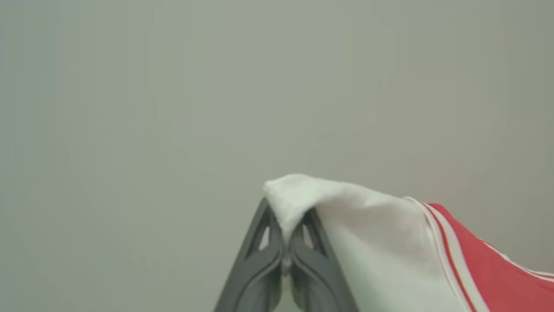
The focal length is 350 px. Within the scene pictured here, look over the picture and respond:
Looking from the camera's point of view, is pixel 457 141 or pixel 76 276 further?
pixel 457 141

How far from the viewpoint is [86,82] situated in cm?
33.4

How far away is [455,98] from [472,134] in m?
0.041

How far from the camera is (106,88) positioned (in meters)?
0.335

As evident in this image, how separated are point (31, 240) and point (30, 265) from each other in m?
0.024

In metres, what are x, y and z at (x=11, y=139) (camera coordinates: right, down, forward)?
(-0.250, -0.016, 0.319)

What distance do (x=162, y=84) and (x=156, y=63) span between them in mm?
23

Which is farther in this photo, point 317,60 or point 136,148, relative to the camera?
point 317,60

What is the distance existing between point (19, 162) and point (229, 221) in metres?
0.203

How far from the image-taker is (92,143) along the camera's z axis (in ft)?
1.041

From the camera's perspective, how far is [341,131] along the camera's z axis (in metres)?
0.340

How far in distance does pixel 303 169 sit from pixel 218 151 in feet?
0.266

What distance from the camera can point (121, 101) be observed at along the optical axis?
33.3 centimetres

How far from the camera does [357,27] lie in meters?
0.366

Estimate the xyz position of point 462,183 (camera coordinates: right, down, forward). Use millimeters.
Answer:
(176, 26, 331)

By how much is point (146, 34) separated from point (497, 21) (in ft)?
1.194

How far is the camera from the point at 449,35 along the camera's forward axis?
0.373 m

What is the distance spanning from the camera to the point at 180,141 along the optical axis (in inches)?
12.57

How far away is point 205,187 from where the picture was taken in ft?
1.044

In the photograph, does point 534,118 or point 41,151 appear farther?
point 534,118

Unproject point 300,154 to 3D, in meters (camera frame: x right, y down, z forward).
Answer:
(0.022, -0.001, 0.327)
